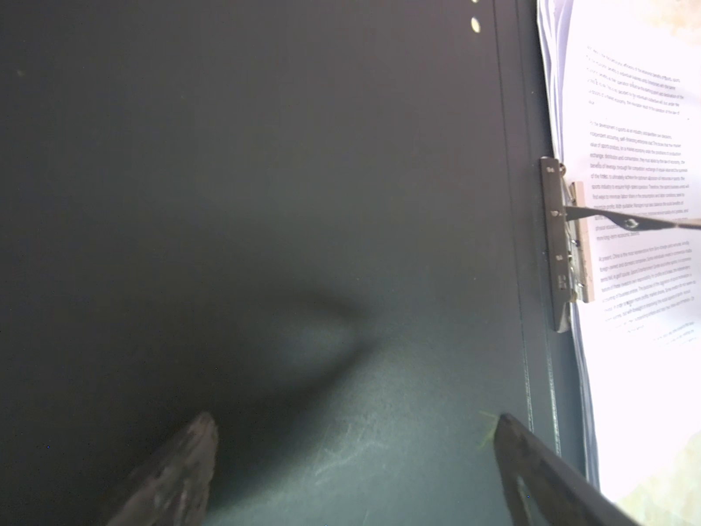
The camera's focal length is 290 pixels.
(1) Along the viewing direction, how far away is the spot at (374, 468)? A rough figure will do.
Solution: Roughly 12 centimetres.
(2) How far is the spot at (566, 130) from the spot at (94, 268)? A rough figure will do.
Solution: About 25 centimetres, straight-line.
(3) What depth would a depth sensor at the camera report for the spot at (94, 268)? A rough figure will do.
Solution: Roughly 9 centimetres from the viewpoint.
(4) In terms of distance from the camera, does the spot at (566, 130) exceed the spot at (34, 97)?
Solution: Yes.
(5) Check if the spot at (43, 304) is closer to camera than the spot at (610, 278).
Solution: Yes.
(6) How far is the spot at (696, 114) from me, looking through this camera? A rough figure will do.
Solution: Close to 28 centimetres.
